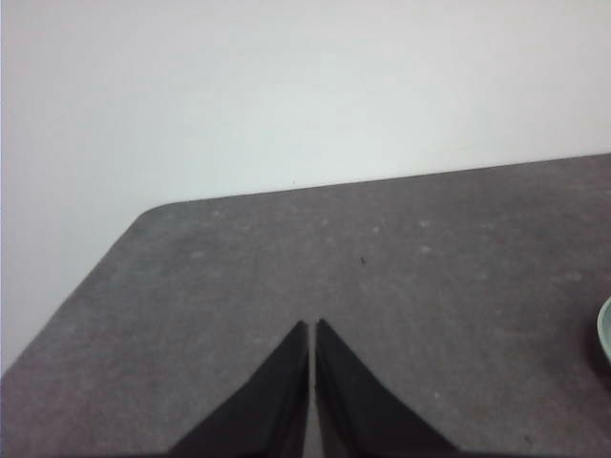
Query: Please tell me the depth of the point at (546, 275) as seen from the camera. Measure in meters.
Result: 0.441
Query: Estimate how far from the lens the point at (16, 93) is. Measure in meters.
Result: 0.660
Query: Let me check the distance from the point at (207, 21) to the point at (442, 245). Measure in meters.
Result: 0.461
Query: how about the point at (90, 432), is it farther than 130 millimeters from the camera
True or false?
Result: true
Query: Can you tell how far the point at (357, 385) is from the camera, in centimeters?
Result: 8.6
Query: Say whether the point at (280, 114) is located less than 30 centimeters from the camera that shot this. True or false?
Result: false
